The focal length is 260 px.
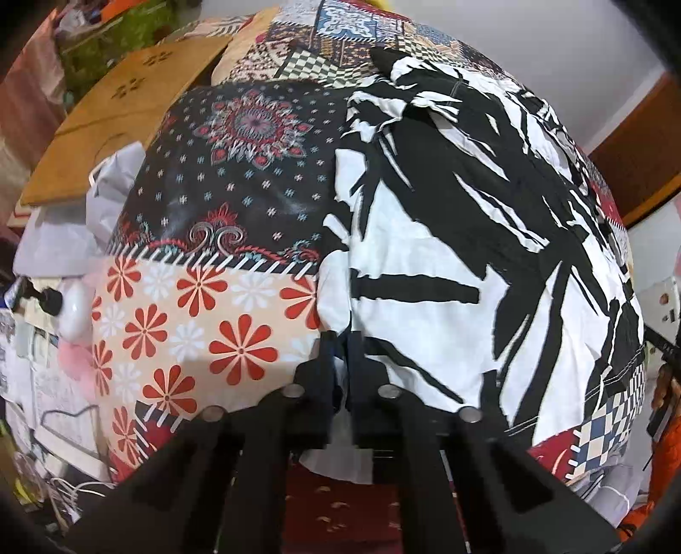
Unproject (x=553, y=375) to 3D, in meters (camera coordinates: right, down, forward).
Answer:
(0.117, 0.055, 0.100)

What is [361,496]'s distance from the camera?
3.41 inches

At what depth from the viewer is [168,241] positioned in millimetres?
156

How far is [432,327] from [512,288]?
57 mm

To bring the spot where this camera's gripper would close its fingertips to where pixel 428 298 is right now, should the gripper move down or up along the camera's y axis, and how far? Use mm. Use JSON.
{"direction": "up", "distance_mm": 22}

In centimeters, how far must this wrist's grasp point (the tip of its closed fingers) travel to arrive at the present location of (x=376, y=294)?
3.2

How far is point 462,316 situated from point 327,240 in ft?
0.300

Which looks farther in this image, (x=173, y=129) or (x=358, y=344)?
(x=173, y=129)

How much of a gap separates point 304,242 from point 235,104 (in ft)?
0.534

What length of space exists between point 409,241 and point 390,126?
0.134m

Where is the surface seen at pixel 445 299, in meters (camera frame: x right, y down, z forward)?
(0.057, 0.013, 0.134)

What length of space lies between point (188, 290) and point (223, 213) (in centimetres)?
6.2

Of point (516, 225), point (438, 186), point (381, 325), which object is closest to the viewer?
point (381, 325)

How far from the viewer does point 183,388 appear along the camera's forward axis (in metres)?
0.117

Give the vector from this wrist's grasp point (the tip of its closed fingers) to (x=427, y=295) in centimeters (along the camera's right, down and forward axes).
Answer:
(4.7, -2.4, 0.6)

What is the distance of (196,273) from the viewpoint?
5.90 inches

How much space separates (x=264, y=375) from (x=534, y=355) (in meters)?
0.144

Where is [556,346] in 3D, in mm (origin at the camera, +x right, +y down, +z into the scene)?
(123, 41, 107)

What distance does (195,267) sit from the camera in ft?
0.498

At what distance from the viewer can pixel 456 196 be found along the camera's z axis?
7.05 inches

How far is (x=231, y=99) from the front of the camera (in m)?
0.198

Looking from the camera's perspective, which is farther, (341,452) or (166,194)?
(166,194)

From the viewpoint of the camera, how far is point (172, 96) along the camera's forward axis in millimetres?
290

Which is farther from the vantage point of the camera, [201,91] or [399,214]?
[201,91]

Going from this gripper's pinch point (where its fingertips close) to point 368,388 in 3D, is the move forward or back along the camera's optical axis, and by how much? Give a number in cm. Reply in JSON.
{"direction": "back", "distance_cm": 4.8}

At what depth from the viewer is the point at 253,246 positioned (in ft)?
0.543

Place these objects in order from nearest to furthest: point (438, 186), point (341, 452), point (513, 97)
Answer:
point (341, 452)
point (438, 186)
point (513, 97)
